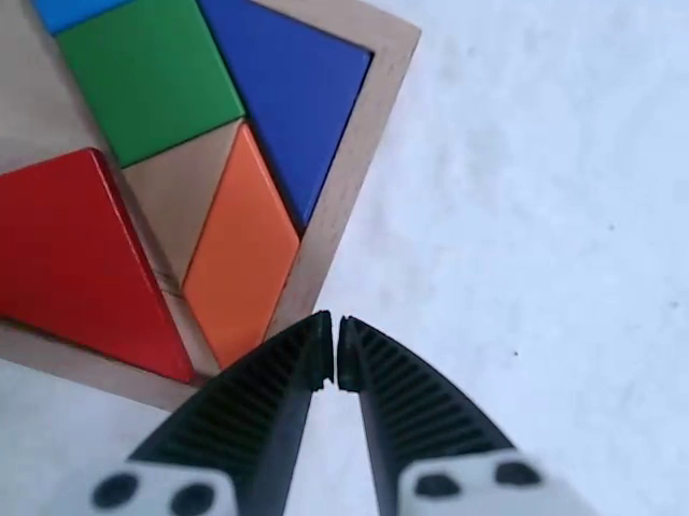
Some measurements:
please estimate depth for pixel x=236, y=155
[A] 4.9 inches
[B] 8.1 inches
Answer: A
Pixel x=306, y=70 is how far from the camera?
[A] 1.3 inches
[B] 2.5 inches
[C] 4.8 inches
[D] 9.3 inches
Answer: C
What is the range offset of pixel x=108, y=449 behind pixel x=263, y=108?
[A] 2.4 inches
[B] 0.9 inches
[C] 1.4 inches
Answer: B
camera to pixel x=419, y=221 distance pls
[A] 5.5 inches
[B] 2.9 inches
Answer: A
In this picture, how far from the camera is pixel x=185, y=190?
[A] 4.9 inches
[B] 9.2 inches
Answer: A
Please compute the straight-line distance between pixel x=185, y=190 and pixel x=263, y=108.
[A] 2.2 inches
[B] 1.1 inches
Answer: B
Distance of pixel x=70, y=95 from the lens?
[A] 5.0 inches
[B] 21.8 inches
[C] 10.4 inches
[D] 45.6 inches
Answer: A
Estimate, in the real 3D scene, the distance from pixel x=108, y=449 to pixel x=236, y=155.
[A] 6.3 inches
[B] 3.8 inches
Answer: B
